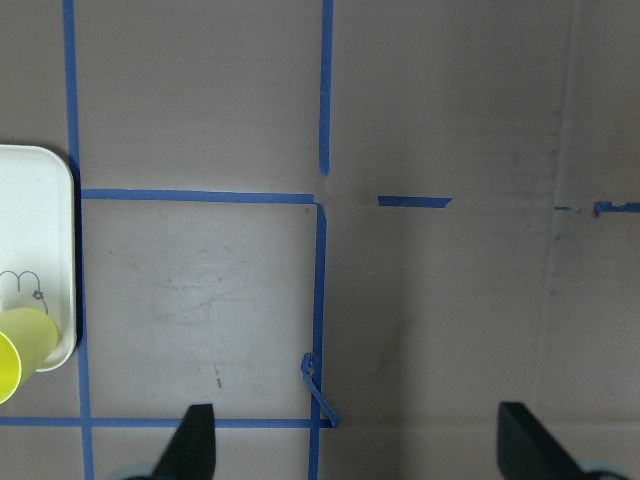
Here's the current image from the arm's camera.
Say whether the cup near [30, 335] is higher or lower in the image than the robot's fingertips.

higher

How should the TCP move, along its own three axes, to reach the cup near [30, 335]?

left by 27.6 cm; down by 5.4 cm; forward by 25.1 cm

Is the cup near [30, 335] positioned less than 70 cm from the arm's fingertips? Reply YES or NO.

YES

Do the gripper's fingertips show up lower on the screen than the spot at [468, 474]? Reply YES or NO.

NO

